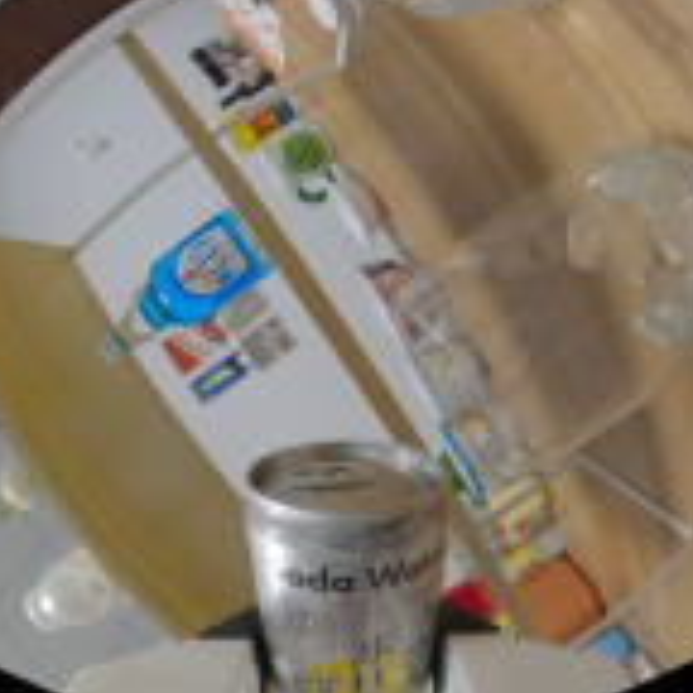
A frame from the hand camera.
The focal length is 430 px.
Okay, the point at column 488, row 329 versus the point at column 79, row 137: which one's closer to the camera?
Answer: the point at column 488, row 329
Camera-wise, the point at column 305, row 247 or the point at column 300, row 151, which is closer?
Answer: the point at column 300, row 151
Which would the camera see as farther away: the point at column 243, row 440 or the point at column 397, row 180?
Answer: the point at column 243, row 440
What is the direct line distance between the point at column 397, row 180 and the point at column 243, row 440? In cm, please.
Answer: 184.0 centimetres
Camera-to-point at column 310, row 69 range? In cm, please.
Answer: 42.2 centimetres
